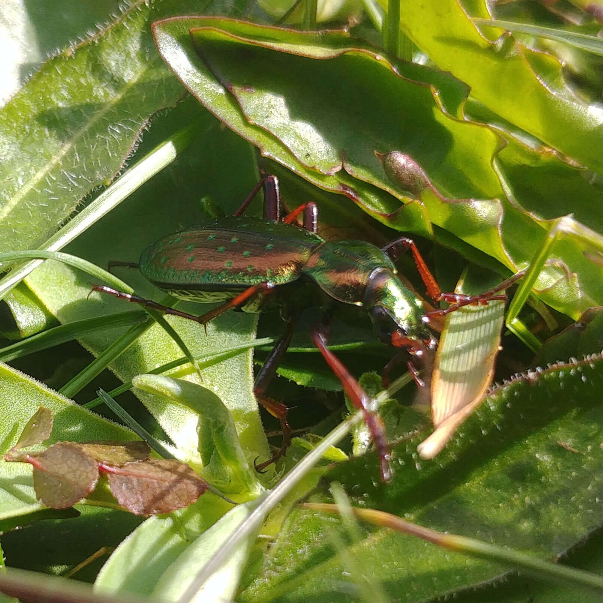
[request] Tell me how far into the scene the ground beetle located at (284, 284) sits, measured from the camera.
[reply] Estimated at 2.1 in.
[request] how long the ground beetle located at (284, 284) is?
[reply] Roughly 0.9 in.
